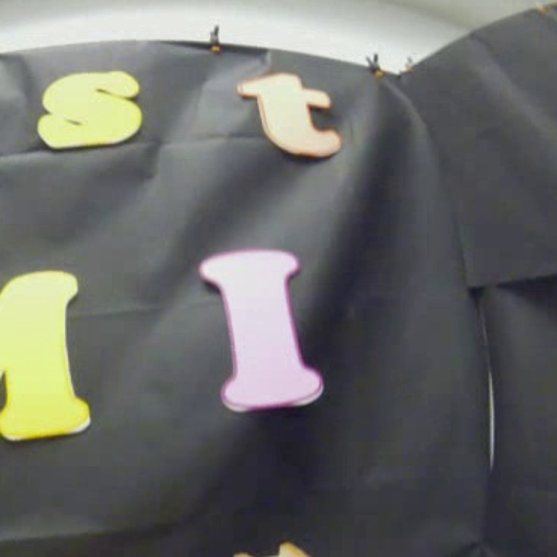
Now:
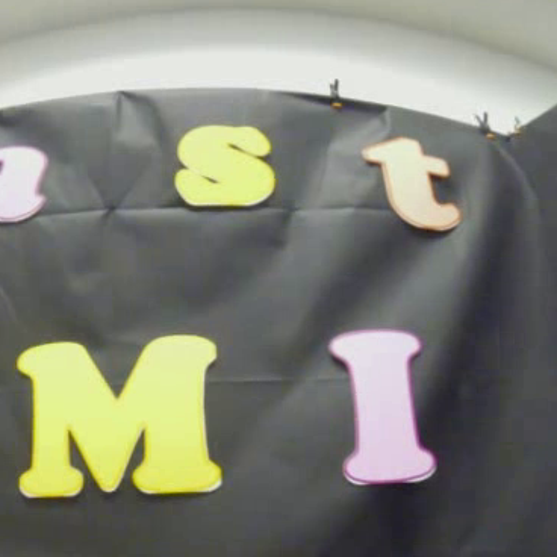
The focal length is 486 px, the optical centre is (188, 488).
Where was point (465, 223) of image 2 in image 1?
[347, 149]
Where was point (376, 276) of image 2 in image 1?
[249, 201]
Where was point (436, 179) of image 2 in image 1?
[316, 110]
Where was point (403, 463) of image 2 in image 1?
[287, 385]
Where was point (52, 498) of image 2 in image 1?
out of view
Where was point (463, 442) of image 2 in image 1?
[355, 364]
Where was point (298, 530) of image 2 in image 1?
[177, 467]
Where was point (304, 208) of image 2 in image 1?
[173, 141]
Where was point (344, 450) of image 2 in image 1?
[221, 376]
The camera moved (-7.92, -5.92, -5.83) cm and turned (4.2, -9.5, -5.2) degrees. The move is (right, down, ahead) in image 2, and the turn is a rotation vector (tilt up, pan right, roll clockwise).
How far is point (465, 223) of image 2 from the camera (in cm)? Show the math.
Match in image 1: (347, 149)
Lens distortion: too large to triangulate
Depth by eye ≈ 79.3 cm
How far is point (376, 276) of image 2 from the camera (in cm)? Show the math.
Match in image 1: (249, 201)
Lens distortion: too large to triangulate
Depth by eye ≈ 81.8 cm
